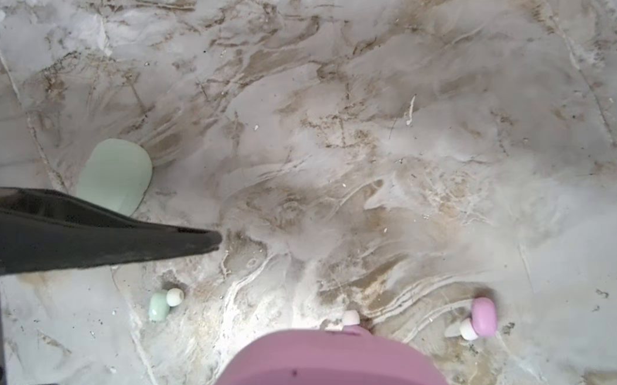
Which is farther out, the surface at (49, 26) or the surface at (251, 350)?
surface at (49, 26)
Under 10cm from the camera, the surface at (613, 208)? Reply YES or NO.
NO
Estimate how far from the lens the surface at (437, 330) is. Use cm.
25.2
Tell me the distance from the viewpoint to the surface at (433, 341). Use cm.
25.2
